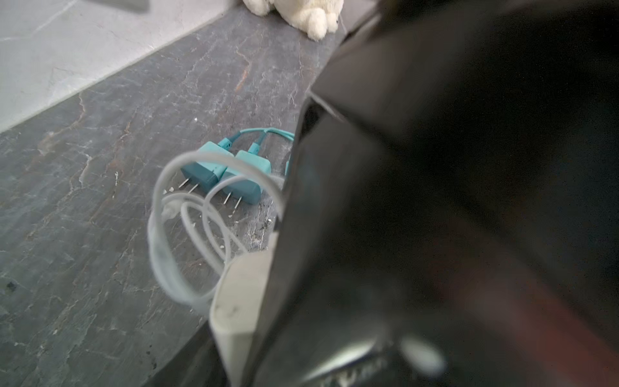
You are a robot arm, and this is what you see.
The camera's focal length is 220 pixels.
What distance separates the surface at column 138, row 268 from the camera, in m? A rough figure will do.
0.20 m
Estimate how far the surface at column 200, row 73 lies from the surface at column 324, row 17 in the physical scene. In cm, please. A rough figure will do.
27 cm
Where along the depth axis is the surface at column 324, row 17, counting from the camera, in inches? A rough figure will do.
18 in
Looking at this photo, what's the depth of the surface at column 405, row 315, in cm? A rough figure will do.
5 cm
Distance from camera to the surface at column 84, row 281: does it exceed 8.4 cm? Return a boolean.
true
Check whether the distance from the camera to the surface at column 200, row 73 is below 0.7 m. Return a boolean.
true
